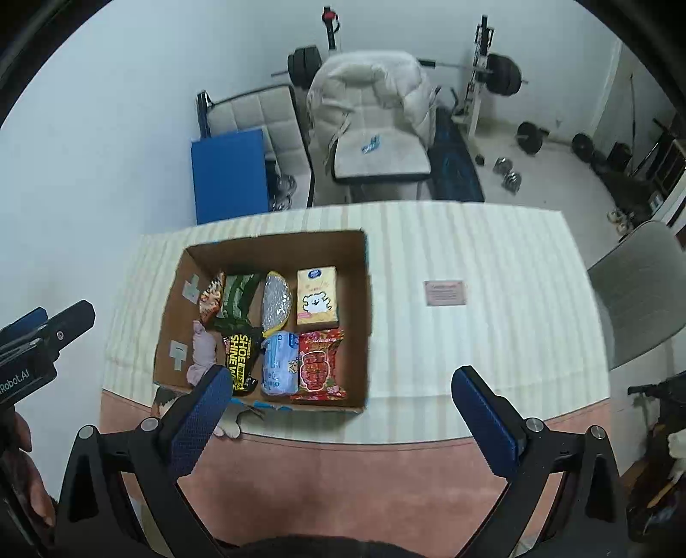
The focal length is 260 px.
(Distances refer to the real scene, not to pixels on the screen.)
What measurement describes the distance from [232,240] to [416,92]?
110.8 centimetres

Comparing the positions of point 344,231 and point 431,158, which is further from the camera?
point 431,158

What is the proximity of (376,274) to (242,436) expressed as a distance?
1.227 ft

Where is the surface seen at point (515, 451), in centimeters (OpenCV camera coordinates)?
(5.3, 5.0, 5.7)

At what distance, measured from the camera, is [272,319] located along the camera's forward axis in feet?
1.379

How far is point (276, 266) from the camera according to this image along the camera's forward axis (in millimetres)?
464

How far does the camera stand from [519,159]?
1.527 m

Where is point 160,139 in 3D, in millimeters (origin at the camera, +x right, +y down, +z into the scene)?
(-616, -507, 623)

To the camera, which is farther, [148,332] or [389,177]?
[389,177]

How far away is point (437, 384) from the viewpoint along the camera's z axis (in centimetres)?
38.1

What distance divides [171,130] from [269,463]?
3.382ft

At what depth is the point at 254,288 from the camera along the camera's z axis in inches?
18.33

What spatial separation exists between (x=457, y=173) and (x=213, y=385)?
1610 millimetres

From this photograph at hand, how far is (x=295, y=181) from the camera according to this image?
41.05 inches

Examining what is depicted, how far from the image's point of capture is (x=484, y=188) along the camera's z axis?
142.5cm

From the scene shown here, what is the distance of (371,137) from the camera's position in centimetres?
111.9
